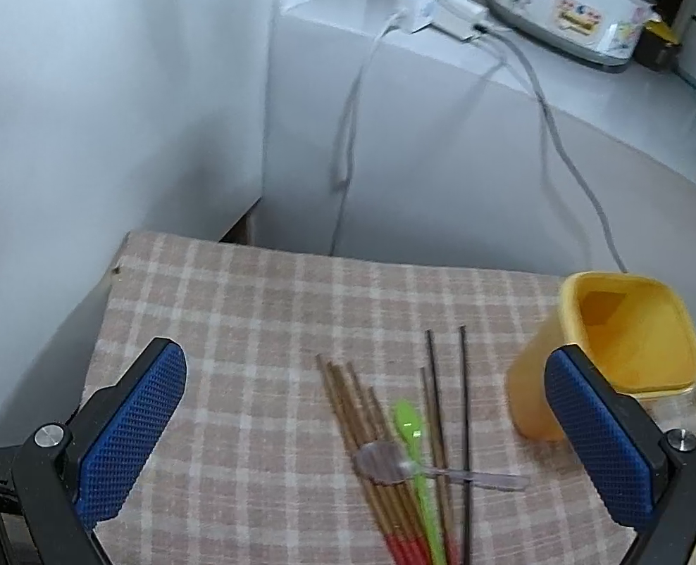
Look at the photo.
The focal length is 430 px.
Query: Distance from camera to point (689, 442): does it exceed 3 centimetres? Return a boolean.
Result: true
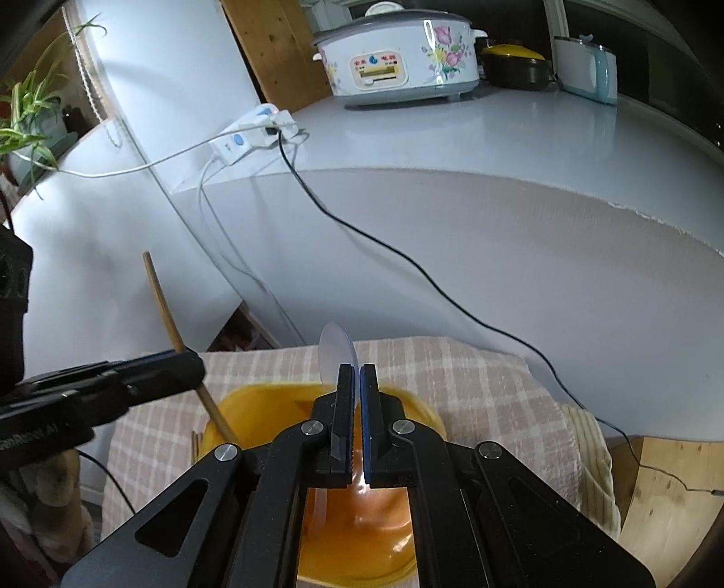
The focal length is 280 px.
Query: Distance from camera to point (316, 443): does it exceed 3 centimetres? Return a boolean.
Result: true
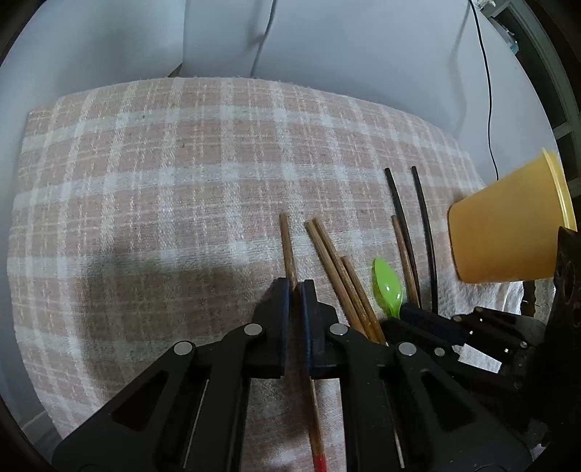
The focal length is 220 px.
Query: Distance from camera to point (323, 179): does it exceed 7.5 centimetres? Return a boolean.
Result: true
